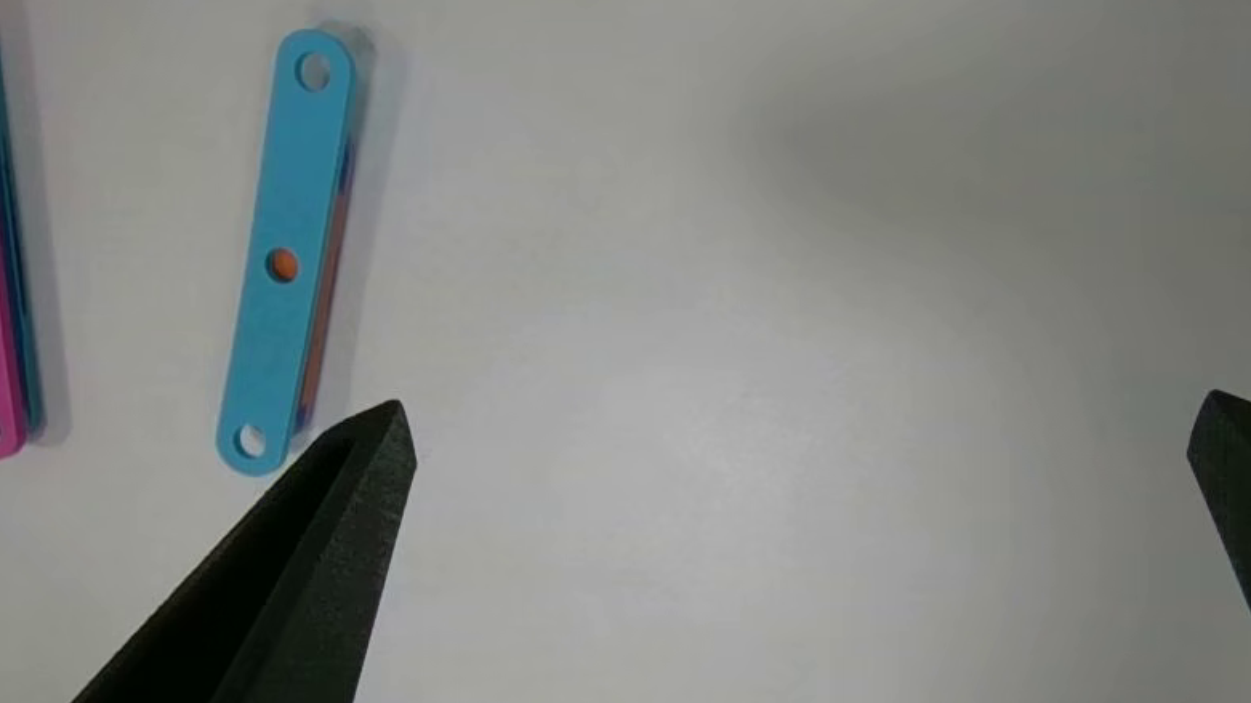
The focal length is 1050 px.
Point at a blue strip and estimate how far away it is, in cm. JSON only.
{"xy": [305, 154], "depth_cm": 26.6}
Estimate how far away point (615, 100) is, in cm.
26.4
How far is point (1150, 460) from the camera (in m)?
0.269
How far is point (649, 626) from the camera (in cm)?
30.0
